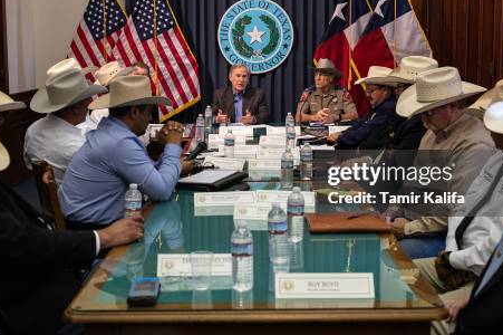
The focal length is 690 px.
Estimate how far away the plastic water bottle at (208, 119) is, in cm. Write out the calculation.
Edge pixels: (207, 105), (209, 133)
Actual size ~ 21.2 cm
Size in the image = sqrt((209 - 207)**2 + (133 - 105)**2) = 28 px
Depth = focal length * actual size / size in the image = 690 * 21.2 / 28 = 522.4 cm
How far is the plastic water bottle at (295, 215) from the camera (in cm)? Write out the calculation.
Edge pixels: (295, 186), (295, 243)
Actual size ~ 20.2 cm
Size in the image = 243 - 186 = 57 px
Depth = focal length * actual size / size in the image = 690 * 20.2 / 57 = 244.5 cm
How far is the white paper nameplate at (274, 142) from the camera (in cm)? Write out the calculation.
Edge pixels: (259, 141), (286, 142)
Actual size ~ 17.5 cm
Size in the image = sqrt((286 - 259)**2 + (142 - 141)**2) = 27 px
Depth = focal length * actual size / size in the image = 690 * 17.5 / 27 = 447.2 cm
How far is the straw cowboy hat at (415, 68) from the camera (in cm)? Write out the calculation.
Edge pixels: (397, 79), (431, 57)
Actual size ~ 24.6 cm
Size in the image = sqrt((431 - 397)**2 + (79 - 57)**2) = 40 px
Depth = focal length * actual size / size in the image = 690 * 24.6 / 40 = 424.4 cm
